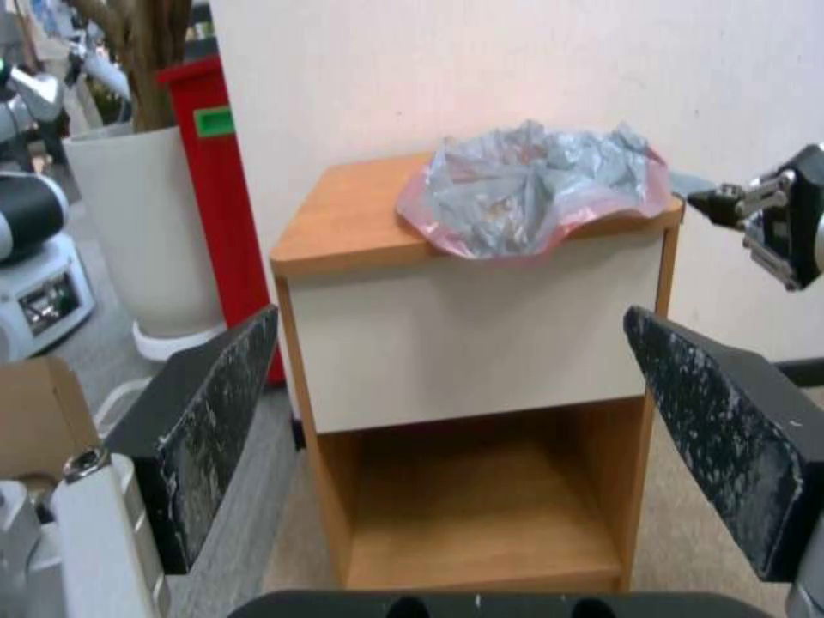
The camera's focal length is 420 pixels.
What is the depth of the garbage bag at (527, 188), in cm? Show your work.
True size ~ 26.4 cm
Endpoints: (402, 217), (661, 158)
Size in pixels = sqrt((661 - 402)**2 + (217 - 158)**2) = 266 px
Distance = focal length * true size / size in pixels = 420 * 26.4 / 266 = 41.7 cm
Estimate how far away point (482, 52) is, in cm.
64.2
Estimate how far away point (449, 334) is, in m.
0.423
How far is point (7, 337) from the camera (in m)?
1.250
